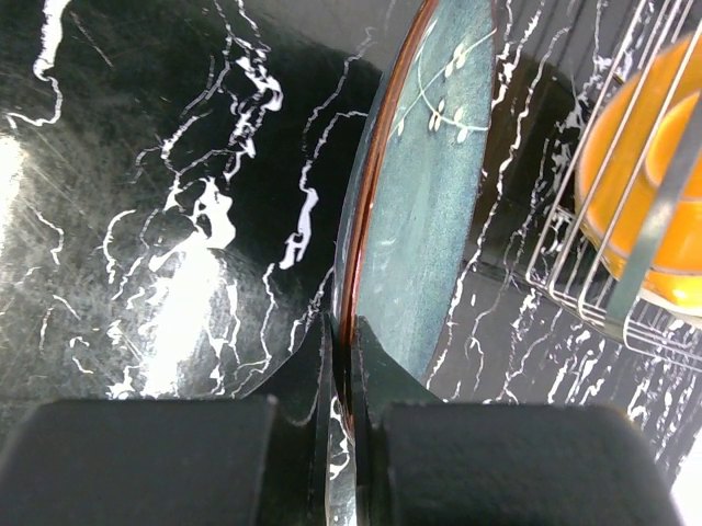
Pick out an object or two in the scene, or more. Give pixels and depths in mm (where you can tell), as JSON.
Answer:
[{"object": "wire dish rack", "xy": [632, 287]}, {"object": "orange plate", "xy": [647, 186], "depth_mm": 273}]

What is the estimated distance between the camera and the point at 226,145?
229mm

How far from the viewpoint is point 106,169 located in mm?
206

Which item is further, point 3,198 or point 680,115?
point 680,115

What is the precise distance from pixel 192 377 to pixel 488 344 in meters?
0.252

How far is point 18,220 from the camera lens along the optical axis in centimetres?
19.5

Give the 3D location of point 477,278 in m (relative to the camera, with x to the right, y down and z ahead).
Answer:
(0.103, 0.010, 0.352)

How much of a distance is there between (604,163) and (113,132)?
31.1cm

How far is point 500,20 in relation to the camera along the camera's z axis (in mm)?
291

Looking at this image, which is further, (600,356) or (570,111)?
(600,356)

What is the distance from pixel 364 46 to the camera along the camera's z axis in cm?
25.0

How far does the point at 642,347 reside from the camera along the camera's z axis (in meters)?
0.528

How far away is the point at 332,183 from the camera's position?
0.872ft

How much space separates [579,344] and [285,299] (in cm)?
34.5

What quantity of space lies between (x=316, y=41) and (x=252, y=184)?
87 millimetres

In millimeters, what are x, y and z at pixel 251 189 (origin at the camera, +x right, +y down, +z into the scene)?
(-57, -44, 243)

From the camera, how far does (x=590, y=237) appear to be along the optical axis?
1.004 ft

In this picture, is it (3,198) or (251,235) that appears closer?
(3,198)
